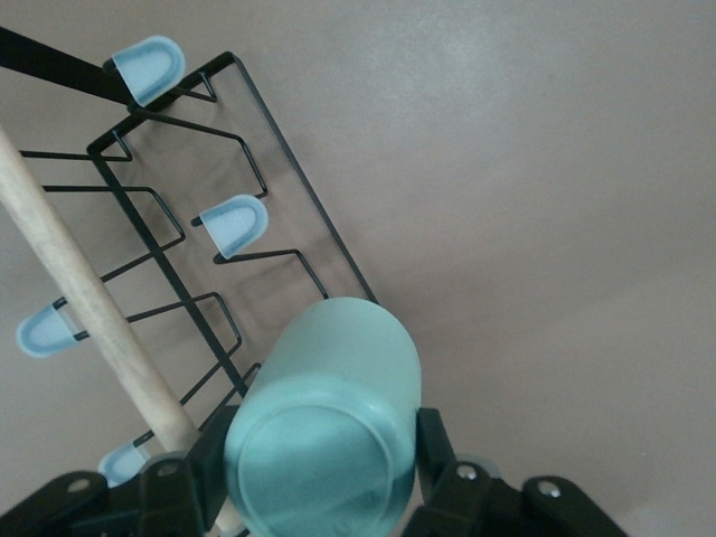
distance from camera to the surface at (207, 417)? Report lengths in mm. 358 millimeters.
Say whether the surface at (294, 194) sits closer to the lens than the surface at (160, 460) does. No.
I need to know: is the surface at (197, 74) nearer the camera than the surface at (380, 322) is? No.
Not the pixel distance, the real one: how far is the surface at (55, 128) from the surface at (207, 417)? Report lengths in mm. 254 millimeters.
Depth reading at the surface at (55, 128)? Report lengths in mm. 322 millimeters.
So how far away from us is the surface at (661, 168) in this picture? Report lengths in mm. 289 millimeters.
